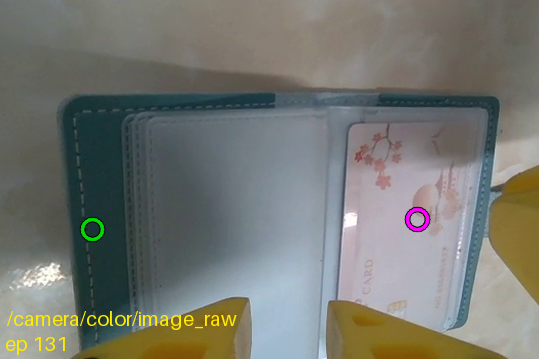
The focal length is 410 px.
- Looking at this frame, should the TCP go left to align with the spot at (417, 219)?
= no
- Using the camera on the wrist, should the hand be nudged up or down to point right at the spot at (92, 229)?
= up
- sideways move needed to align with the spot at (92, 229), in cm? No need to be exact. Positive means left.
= +5
